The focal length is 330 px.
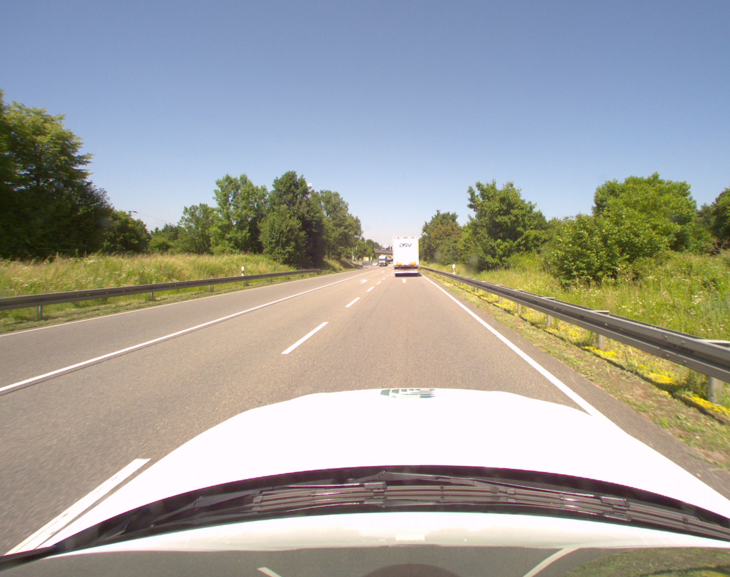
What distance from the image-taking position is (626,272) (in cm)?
956

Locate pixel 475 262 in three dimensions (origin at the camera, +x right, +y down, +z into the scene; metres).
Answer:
(9.38, -2.15, 27.11)

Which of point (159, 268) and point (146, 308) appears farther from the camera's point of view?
point (159, 268)

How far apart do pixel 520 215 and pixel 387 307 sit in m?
17.1

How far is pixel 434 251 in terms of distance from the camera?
69928mm

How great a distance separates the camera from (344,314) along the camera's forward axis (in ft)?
32.8

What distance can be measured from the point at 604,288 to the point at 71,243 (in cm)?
3235

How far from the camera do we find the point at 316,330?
7830 mm

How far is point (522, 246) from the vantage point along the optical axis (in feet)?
77.9

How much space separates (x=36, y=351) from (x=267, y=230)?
3611 centimetres

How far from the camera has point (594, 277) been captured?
10.4 meters

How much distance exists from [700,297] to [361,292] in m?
13.0

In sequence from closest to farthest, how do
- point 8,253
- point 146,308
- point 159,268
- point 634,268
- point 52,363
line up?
point 52,363 < point 634,268 < point 146,308 < point 159,268 < point 8,253

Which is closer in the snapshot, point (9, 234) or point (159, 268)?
point (159, 268)

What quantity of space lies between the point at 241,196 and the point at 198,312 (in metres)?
45.0

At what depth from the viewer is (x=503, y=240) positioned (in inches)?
965

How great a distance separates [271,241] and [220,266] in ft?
46.7

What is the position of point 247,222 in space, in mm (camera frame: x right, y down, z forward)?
(-17506, -10023, 52616)

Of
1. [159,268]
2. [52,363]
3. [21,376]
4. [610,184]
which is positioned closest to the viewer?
[21,376]

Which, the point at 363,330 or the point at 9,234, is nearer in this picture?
the point at 363,330

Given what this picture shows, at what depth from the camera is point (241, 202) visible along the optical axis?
51.6 m

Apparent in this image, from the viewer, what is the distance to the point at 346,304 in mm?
12338

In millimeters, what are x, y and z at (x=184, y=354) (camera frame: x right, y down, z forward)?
(-2991, 1067, 6150)
